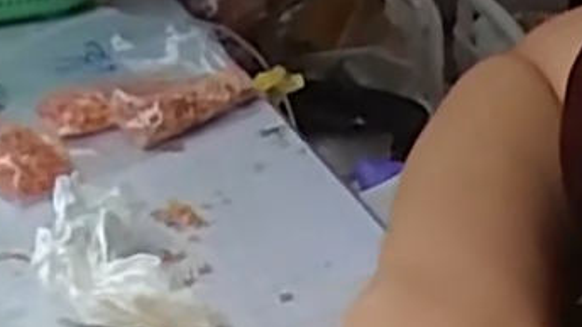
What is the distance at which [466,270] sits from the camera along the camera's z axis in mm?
265

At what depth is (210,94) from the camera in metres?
0.558

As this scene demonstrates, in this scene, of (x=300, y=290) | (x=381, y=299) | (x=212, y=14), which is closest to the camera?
(x=381, y=299)

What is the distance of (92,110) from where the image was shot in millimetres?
538

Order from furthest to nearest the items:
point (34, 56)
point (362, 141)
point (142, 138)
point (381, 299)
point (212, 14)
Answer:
point (212, 14), point (362, 141), point (34, 56), point (142, 138), point (381, 299)

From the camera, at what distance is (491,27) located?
124.4cm

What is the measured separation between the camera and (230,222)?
1.521 ft

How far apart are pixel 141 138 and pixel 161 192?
2.24 inches

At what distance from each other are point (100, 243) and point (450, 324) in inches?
7.12

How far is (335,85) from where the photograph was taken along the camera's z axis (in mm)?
827

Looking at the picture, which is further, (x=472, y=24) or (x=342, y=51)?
(x=472, y=24)

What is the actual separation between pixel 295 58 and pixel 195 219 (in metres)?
0.383

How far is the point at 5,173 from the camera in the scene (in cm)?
48.8

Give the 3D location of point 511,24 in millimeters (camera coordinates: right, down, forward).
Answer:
(261, -164, 1264)

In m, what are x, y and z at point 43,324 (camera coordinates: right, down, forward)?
(-0.088, 0.057, 0.393)

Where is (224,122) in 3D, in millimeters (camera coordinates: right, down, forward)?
(-34, -21, 552)

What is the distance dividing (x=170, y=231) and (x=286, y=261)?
53 mm

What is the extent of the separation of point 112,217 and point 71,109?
137 mm

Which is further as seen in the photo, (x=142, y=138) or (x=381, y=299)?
(x=142, y=138)

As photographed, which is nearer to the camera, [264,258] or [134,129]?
[264,258]

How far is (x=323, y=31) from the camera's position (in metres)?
0.843

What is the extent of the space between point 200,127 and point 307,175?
0.233 ft

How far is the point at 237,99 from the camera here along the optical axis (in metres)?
0.566
